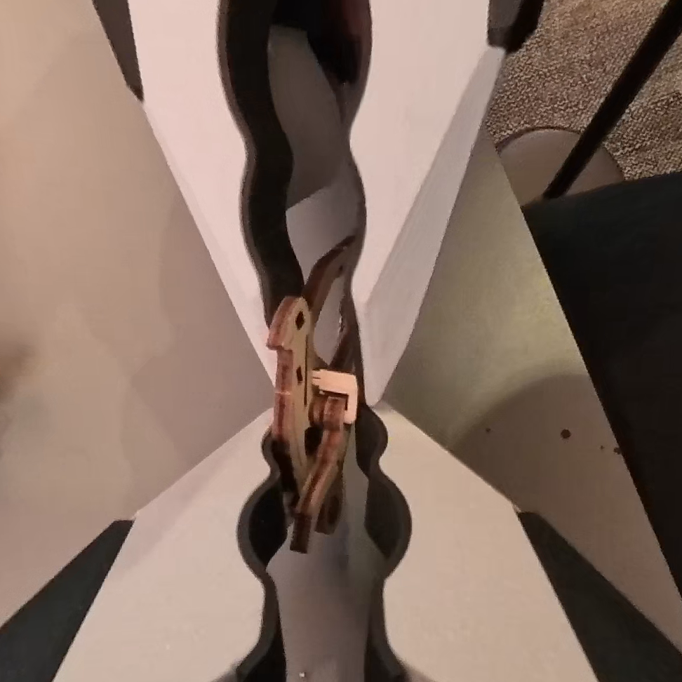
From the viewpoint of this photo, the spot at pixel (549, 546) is 84 millimetres away.
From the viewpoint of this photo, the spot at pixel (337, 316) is 184 millimetres away.
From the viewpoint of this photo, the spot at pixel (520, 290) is 185 millimetres away.
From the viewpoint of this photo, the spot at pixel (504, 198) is 194 millimetres away.
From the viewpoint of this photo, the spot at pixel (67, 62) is 207 millimetres away.
